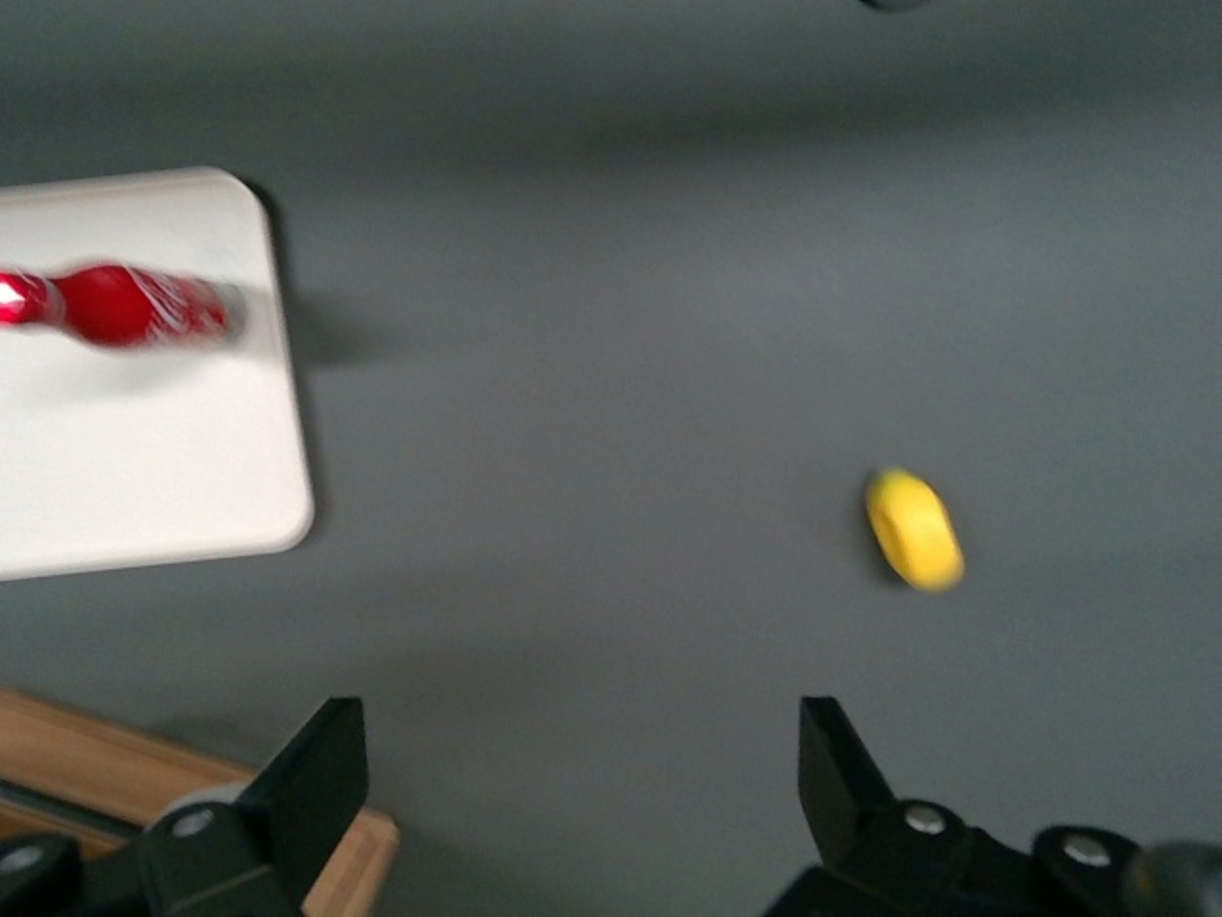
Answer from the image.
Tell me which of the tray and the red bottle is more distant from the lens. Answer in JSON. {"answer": "tray"}
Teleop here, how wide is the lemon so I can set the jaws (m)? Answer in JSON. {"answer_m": 0.053}
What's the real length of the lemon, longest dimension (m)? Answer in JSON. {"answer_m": 0.089}
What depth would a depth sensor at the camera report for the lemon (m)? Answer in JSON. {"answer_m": 0.489}
